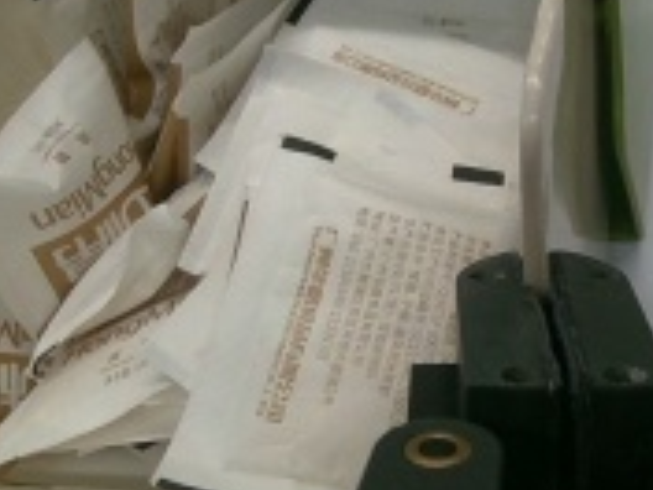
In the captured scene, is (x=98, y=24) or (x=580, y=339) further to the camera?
(x=98, y=24)

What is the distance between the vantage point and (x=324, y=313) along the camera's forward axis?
142 mm

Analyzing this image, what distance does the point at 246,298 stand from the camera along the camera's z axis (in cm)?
14.6

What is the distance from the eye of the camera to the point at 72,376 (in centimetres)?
17.1

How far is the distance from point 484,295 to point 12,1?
0.147 m

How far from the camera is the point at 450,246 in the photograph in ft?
0.486

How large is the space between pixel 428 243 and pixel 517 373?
7.4cm

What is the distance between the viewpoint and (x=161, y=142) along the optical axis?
0.198 meters

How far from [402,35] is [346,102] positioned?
22mm

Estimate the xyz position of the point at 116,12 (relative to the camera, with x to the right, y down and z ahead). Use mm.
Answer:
(-49, -56, 209)

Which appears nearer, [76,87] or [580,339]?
[580,339]

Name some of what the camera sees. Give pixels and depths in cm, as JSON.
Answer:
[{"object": "packets", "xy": [317, 287], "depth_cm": 14.6}]

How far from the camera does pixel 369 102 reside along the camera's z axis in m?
0.171

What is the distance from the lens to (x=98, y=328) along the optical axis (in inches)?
6.99

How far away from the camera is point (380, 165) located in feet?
0.534

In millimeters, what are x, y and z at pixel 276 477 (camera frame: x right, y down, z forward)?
(-7, 35, 125)

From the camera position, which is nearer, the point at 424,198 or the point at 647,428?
the point at 647,428

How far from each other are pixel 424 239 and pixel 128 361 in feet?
0.208
